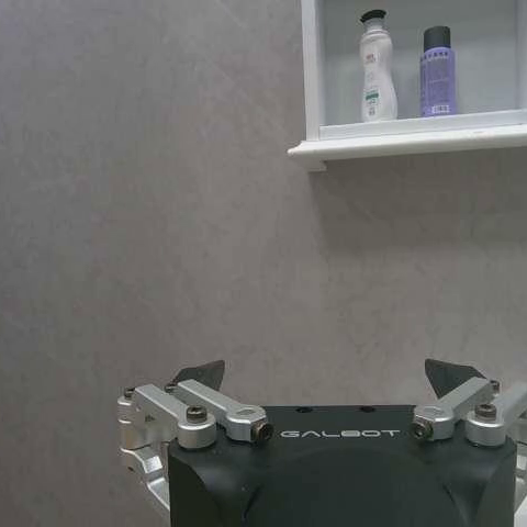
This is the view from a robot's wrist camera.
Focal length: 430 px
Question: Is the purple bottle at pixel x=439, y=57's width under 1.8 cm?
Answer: no

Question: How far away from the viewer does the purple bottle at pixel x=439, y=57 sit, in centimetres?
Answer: 54.9

